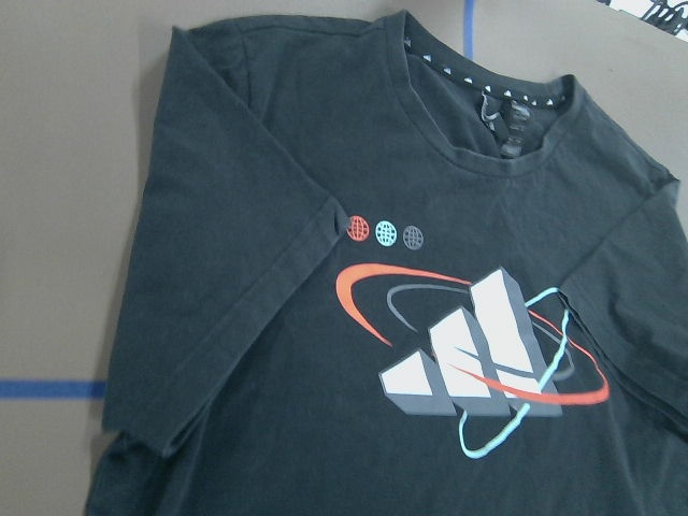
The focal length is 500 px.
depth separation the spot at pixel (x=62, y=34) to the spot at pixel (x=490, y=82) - 132 mm.
